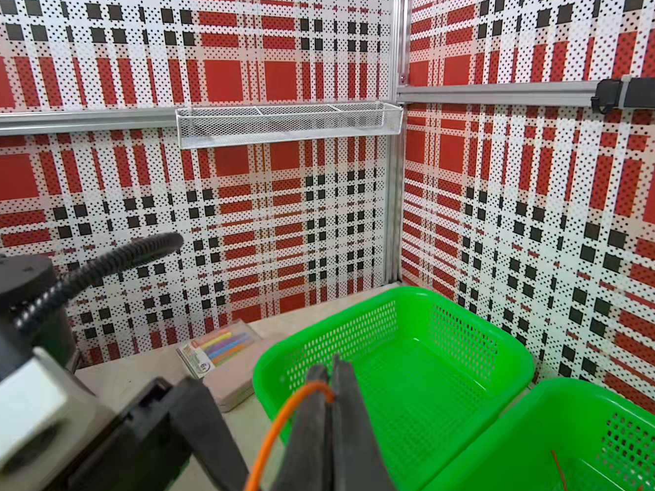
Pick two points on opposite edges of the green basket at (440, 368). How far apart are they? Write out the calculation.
Physical size ~ 27.5 cm
Edge pixels: (310, 327), (480, 431)
Apparent size = sqrt((480 - 310)**2 + (431 - 327)**2) = 199 px
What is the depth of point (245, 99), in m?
0.674
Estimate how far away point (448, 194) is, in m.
0.724
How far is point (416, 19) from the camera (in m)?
0.727
